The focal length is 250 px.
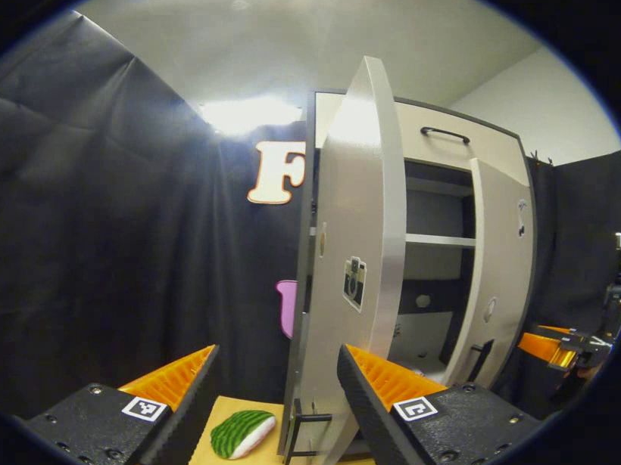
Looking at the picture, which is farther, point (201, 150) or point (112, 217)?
point (201, 150)

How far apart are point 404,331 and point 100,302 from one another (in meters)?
0.809

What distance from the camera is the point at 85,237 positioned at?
31.3 centimetres

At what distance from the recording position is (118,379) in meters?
0.323

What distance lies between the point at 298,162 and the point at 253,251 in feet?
1.238

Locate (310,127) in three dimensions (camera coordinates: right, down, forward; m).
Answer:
(0.005, -0.202, 0.376)

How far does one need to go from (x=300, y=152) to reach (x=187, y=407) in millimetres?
851

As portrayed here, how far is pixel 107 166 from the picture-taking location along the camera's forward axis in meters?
0.357

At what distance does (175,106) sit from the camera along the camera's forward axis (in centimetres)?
55.3

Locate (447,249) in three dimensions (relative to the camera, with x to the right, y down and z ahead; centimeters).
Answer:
(43.0, 5.6, 66.8)

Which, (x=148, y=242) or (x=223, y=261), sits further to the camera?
(x=223, y=261)

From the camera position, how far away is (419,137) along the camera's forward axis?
39.9cm

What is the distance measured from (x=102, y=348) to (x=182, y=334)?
32.3 centimetres

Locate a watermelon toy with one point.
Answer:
(242, 433)

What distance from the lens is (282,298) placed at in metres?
0.751

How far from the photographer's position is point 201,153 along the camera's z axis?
72.7 cm

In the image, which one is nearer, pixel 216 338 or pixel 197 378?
pixel 197 378

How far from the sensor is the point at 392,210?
12.2cm
